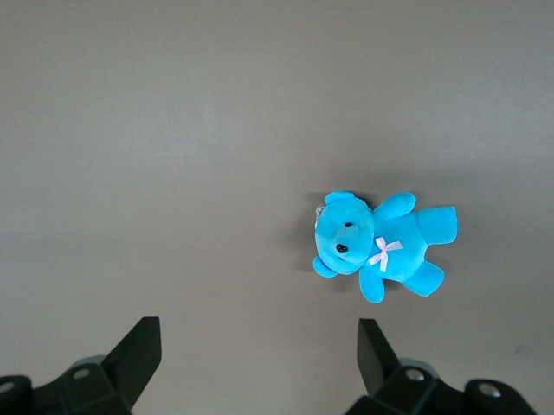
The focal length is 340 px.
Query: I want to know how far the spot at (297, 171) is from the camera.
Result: The distance between the camera and the spot at (297, 171) comes out to 21.1 in.
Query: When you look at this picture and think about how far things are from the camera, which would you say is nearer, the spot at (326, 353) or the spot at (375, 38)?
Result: Comparing the spot at (326, 353) with the spot at (375, 38), the nearer to the camera is the spot at (375, 38).
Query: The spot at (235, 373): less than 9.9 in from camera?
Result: No.
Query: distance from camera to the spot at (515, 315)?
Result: The depth of the spot at (515, 315) is 21.8 in.
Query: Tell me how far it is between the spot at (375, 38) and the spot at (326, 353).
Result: The estimated distance from the spot at (326, 353) to the spot at (375, 38) is 20.4 in.
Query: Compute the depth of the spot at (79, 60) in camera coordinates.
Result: Measured from the camera, the spot at (79, 60) is 20.6 in away.
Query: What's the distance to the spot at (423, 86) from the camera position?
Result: The range from the camera to the spot at (423, 86) is 19.6 in.
